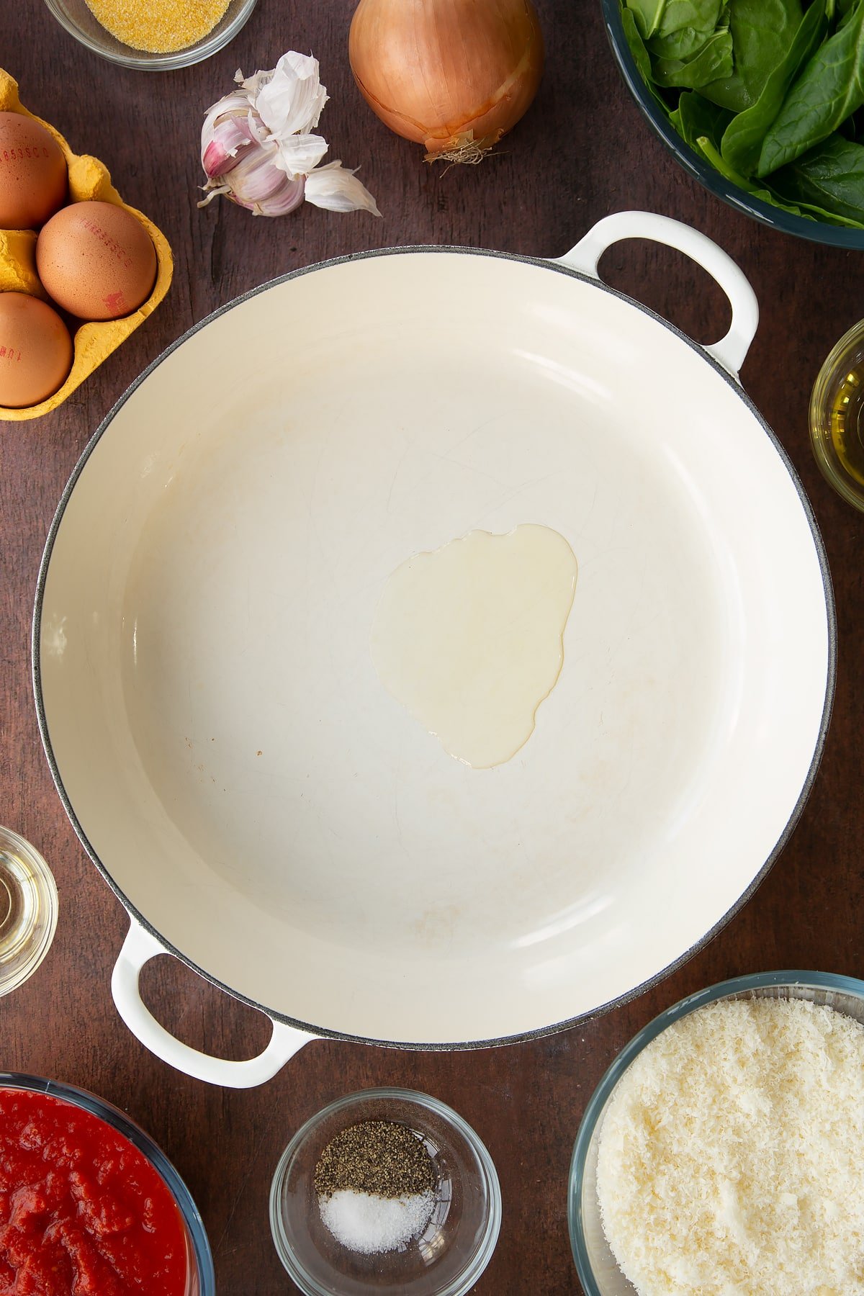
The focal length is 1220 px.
Measure the width of the brown egg at 96,261 from the image. Give it in mm. Reply in plain English. About 44 mm.
Depth to the garlic clove at 291,96, please. Give it in mm. Reply in plain English. 441 mm, roughly.
Width across the garlic clove at 291,96, please. Give it in mm. Reply in plain English. That'd be about 24 mm.
Please give distance of the olive oil puddle at 477,638 from the ground black pepper at 374,1161. Give it in mm. Reply in plain English. The distance is about 213 mm.
the olive oil puddle at 477,638, width
Give it in mm. Reply in plain English. 75 mm wide.
Width across the white enamel pan at 306,718, please. Give it in mm. Reply in plain English. 311 mm, roughly.
need width of the pan rim at 653,976
Give it in mm. Reply in plain English. roughly 294 mm
Checking: how far is the olive oil puddle at 477,638 from my camera right now? Give it in mm. Reply in plain English. The camera is 476 mm from the olive oil puddle at 477,638.
